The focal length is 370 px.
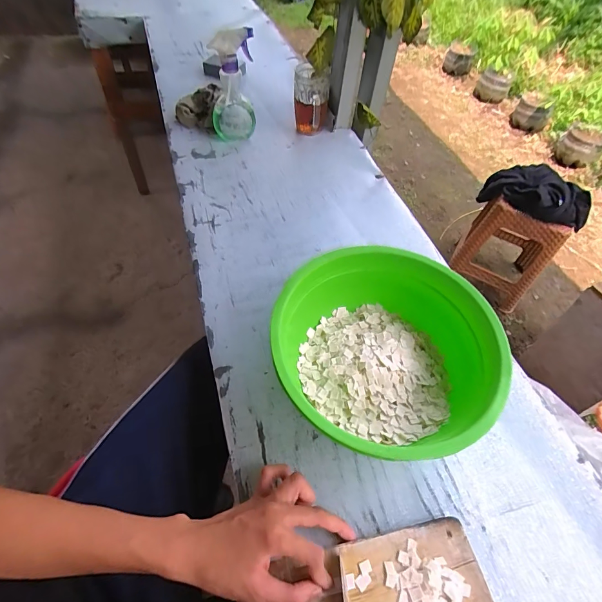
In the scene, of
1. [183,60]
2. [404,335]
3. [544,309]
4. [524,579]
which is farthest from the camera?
[544,309]

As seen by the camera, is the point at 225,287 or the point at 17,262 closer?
the point at 225,287

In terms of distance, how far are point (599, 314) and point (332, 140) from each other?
39.27 inches

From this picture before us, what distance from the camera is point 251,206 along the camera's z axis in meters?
0.683

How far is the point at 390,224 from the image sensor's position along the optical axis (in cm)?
68.3

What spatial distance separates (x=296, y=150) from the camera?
82.3 cm

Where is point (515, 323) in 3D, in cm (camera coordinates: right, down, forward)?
(98.7, 10.5, 169.2)

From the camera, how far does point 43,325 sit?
127.7 centimetres

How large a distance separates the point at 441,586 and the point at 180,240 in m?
1.549

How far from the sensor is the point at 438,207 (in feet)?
7.174

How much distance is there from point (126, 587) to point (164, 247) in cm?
139.4

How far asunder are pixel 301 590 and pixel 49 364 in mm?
1213

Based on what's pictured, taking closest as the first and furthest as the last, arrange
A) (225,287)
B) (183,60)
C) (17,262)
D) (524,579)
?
(524,579) → (225,287) → (183,60) → (17,262)

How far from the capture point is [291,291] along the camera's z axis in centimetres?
44.9

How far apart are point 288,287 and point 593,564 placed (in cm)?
43.3

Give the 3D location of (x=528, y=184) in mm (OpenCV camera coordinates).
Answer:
(896, -461, 1454)

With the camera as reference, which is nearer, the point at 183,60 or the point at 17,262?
the point at 183,60

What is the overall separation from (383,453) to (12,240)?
1.843 meters

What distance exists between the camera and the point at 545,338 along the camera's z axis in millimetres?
1315

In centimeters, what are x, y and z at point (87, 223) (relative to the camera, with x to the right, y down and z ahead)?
(-94.2, -34.3, 162.9)

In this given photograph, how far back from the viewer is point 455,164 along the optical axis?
257.7 cm

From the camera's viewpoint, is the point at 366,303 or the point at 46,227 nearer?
the point at 366,303

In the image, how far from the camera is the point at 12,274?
4.738 feet
